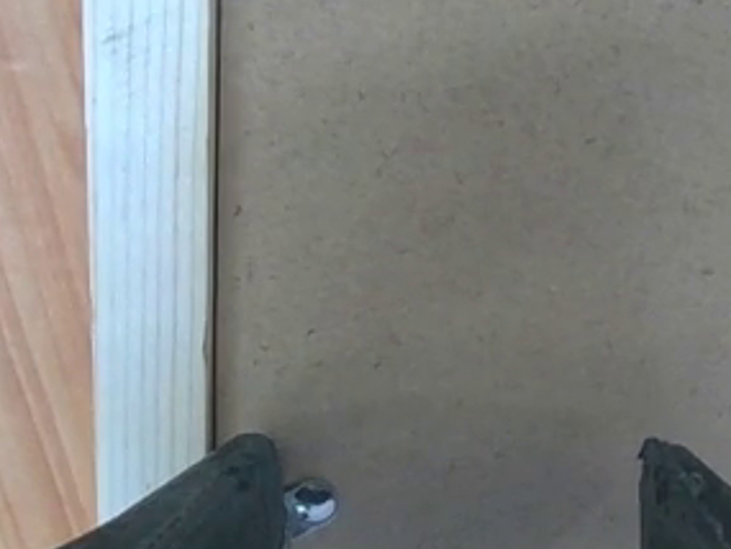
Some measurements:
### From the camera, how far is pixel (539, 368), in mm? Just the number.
159

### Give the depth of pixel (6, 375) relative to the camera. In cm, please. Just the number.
16.5

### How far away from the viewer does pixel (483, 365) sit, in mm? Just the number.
159

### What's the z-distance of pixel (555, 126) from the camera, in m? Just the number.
0.148

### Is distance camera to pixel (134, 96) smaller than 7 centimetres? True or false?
false

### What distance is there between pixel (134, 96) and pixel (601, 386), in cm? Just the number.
7.6

